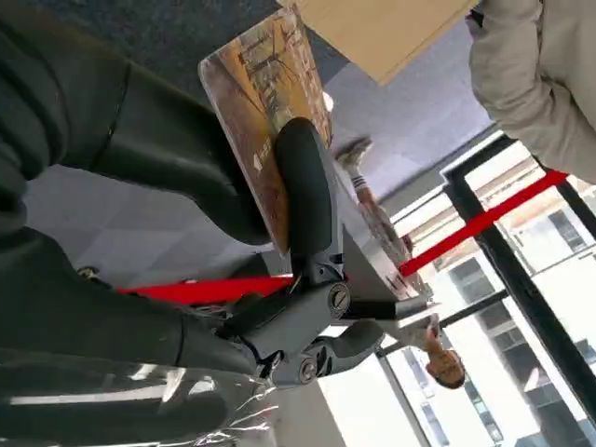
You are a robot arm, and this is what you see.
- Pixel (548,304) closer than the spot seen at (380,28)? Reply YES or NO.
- NO
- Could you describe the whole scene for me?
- A dark robotic gripper with jointed fingers fills the left and middle of this tilted indoor view, holding a flat piece with a picture on it. Behind it are a grey floor, a plain brown cardboard-like surface, someone in light-coloured clothing at the upper right, and another person further back. Large dark-framed windows crossed by a red stripe let in bright light and show a building outside.
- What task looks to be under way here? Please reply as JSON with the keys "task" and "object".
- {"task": "holding or moving a flat item with the gripper", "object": "thin rectangular card or board with a picture printed on it"}
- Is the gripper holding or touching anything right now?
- Yes, it has a thin, flat rectangular piece with rounded corners and a brownish printed picture between its dark fingers.
